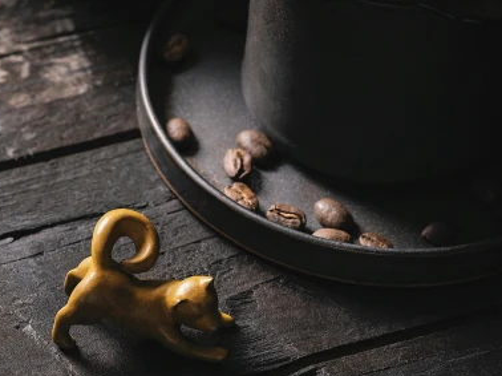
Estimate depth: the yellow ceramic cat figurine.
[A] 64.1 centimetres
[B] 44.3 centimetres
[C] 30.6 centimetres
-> B
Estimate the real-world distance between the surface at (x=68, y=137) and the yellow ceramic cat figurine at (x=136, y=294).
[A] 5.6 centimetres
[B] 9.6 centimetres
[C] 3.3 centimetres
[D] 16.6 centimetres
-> B
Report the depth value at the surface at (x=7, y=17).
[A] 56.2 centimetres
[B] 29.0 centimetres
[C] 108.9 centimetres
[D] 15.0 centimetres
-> A
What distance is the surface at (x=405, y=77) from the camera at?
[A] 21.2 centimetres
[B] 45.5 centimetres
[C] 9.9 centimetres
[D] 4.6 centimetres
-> B
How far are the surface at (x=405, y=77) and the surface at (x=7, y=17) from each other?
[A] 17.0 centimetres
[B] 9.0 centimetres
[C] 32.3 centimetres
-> A
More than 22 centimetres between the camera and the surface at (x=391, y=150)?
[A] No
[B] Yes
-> B
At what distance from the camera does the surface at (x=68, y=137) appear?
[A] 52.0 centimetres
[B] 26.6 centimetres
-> A
